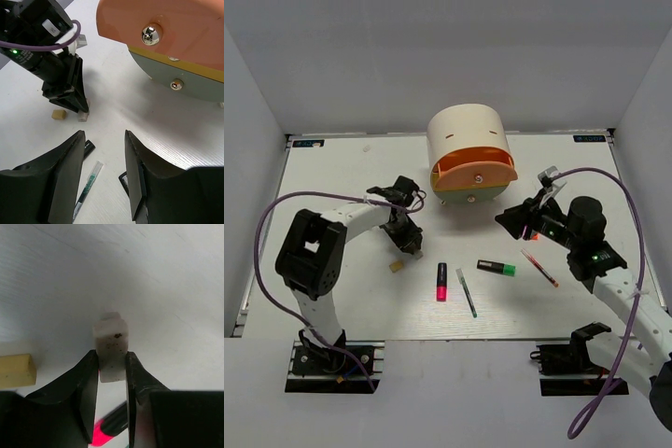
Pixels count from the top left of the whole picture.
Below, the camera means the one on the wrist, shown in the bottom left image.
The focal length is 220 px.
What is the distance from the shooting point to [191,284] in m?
0.125

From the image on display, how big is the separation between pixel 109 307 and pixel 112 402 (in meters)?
0.120

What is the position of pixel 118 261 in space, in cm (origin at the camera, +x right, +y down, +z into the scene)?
(0.3, -3.8, 10.8)

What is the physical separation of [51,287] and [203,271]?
85 mm

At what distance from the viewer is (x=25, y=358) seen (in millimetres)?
146

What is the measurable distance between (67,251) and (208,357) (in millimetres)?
147

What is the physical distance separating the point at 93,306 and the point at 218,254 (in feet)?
0.247

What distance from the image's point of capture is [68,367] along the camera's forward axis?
0.166 m

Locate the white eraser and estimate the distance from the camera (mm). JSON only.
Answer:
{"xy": [110, 342], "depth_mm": 125}

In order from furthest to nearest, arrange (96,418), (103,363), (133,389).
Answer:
1. (96,418)
2. (103,363)
3. (133,389)

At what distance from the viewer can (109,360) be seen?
0.450ft

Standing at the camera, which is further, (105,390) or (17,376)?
(105,390)

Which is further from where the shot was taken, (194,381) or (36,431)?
(194,381)

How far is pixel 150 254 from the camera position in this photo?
0.354ft

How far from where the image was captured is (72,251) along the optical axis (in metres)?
0.102

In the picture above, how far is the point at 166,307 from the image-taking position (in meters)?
0.136

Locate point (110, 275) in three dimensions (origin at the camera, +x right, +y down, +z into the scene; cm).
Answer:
(-0.1, -3.2, 11.3)

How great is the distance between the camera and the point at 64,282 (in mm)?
113
